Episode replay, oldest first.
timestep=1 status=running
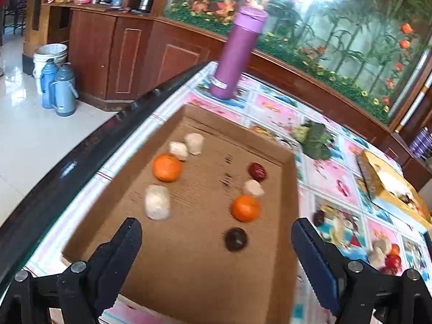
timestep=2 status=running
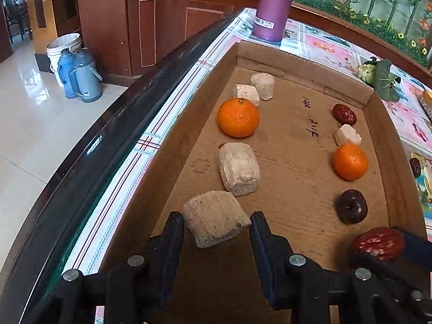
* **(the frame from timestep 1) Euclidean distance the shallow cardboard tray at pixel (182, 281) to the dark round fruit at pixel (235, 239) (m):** 0.071
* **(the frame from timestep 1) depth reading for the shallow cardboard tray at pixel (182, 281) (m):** 0.191
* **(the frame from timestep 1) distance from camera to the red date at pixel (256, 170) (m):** 0.328
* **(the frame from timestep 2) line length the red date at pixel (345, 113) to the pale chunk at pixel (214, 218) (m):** 0.202
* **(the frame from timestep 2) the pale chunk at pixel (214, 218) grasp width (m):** 0.030
